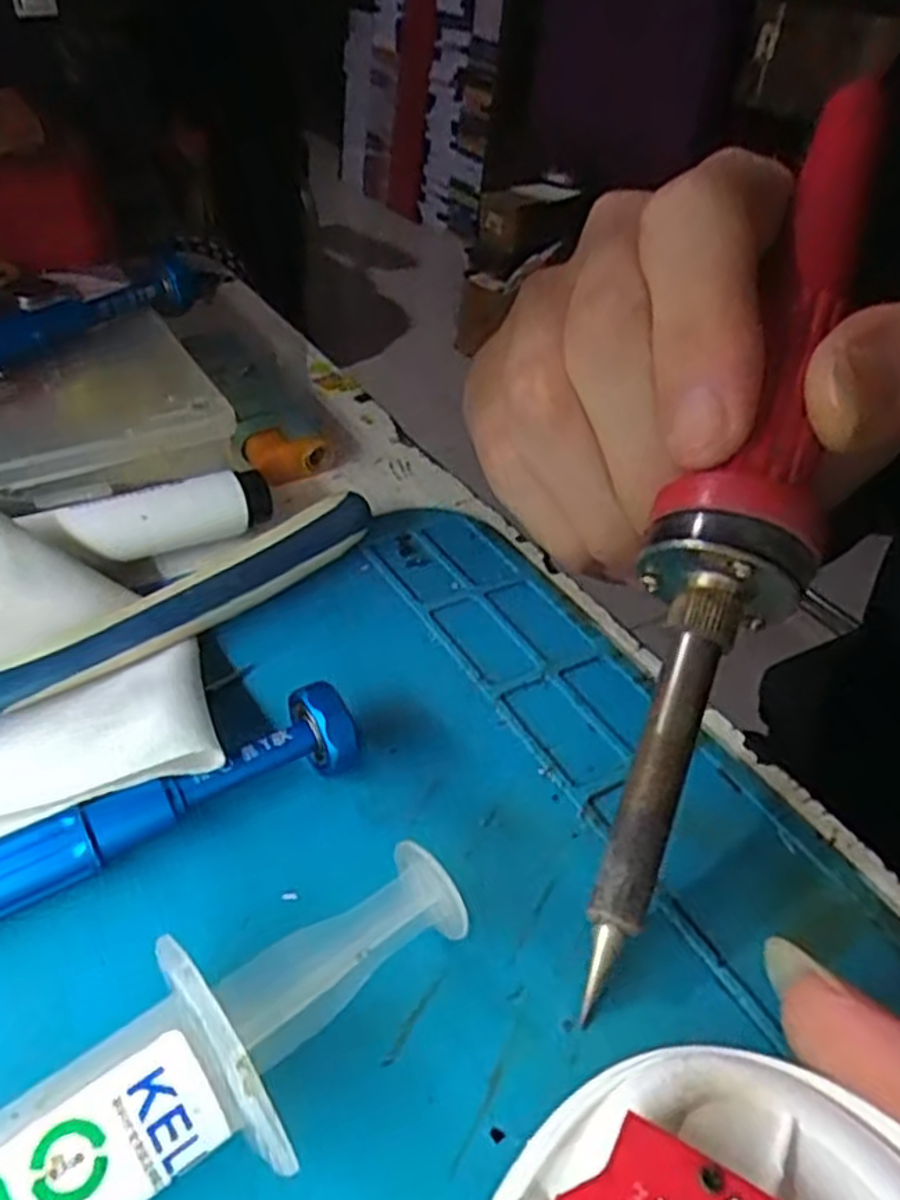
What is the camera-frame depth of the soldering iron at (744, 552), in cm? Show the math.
Edge pixels: (878, 82), (579, 1021)
Actual size parallel to the image plane ≈ 17.1 cm
Size in the image = √((878 - 579)² + (1021 - 82)²) = 985 px
Focal length ≈ 830 px
Distance from the camera = focal length · actual size / size in the image = 830 · 17.1 / 985 = 14.4 cm
